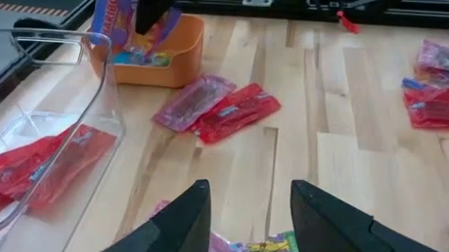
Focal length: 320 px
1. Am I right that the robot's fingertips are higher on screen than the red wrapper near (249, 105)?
No.
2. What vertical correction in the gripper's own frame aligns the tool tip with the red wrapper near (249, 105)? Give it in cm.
Down 3.8 cm.
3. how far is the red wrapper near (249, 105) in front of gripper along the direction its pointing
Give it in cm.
Roughly 27.5 cm.
